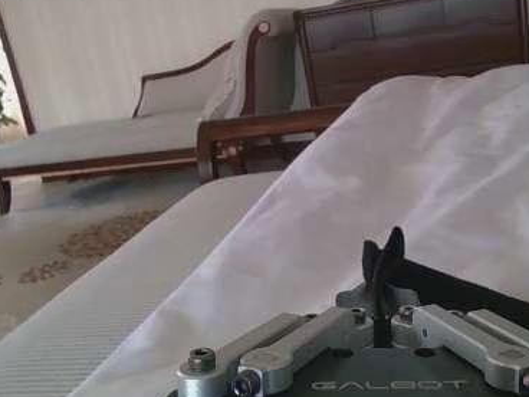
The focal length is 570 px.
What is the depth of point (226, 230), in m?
1.11
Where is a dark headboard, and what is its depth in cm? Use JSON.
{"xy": [459, 29], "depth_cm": 279.7}
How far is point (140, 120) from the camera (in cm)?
340.9
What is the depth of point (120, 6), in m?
3.56
